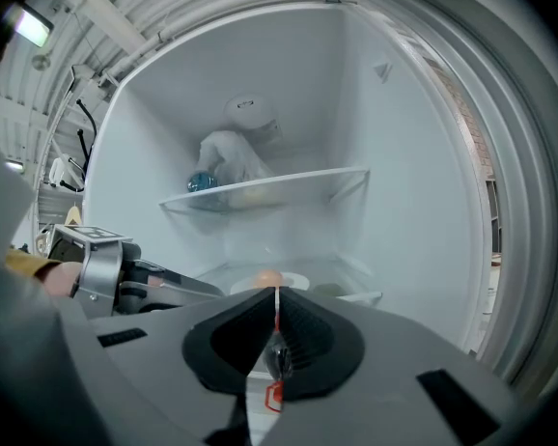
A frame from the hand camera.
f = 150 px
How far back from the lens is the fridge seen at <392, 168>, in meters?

0.149

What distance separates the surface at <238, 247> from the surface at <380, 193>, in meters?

0.462

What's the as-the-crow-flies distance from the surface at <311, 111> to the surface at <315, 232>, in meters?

0.358

